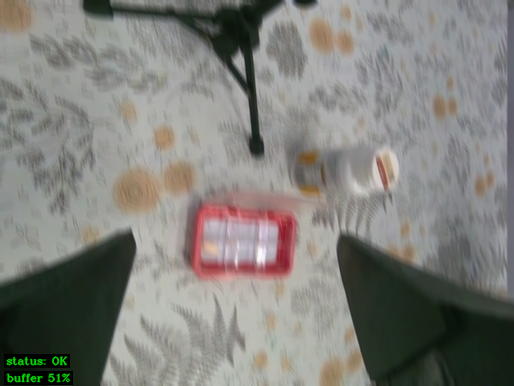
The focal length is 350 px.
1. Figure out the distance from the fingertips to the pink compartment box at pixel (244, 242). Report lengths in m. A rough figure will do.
0.20 metres
